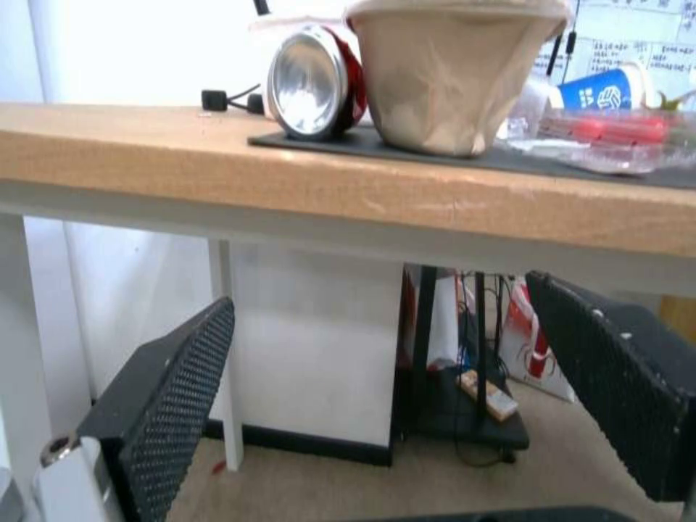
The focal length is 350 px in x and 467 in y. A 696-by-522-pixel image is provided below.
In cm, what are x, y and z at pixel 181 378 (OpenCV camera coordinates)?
(-4.1, 2.0, 8.6)

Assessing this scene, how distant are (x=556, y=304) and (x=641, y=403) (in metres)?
0.032

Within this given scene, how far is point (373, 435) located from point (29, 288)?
0.836 metres

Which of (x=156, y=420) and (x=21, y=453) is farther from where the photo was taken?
(x=21, y=453)

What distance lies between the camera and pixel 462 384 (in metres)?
1.220

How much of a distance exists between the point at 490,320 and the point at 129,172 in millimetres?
1635

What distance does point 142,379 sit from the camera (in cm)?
8.2

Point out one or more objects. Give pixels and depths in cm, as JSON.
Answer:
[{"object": "paper bowl", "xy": [449, 72], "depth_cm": 19.1}, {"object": "can", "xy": [312, 83], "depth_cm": 22.6}]

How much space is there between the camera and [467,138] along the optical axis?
215 mm

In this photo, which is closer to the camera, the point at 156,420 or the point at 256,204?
the point at 156,420

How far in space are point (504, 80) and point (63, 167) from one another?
251 millimetres

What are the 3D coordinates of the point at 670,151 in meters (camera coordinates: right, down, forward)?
(0.212, -0.058, 0.231)

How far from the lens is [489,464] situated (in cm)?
105.9

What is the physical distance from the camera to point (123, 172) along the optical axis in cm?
19.4

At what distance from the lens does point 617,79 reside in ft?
1.532

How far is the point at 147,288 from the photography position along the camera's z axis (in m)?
0.961

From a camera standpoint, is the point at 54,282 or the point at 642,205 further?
the point at 54,282

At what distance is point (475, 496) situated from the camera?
0.966 meters
